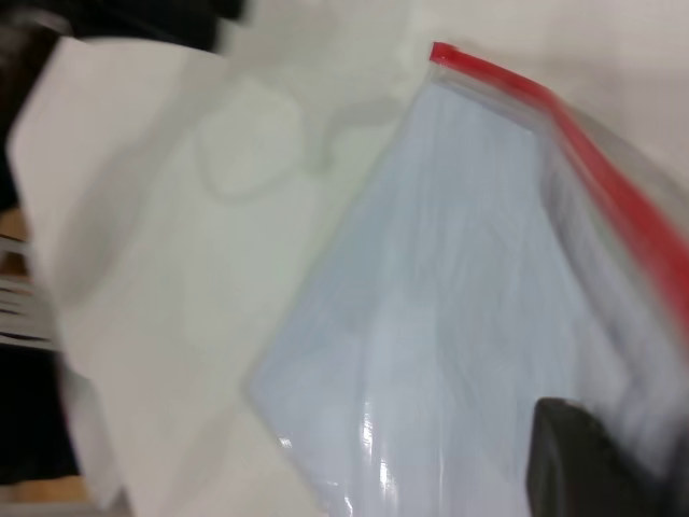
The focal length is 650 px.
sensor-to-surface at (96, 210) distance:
59 centimeters
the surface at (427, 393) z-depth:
31 centimeters
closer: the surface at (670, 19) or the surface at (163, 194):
the surface at (670, 19)
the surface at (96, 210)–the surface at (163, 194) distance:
11 centimeters
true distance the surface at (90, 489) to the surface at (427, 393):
94 centimeters
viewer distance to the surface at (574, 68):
29 centimeters
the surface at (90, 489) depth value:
107 centimeters
